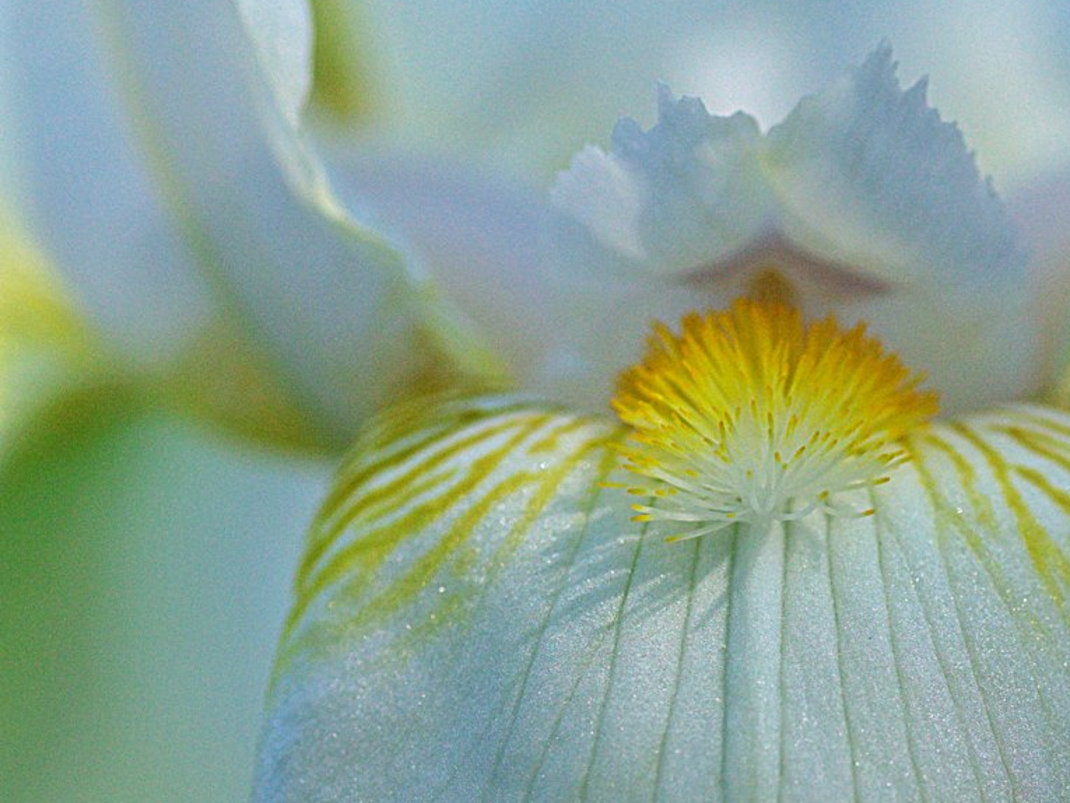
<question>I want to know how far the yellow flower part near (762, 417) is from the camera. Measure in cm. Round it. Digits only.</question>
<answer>14</answer>
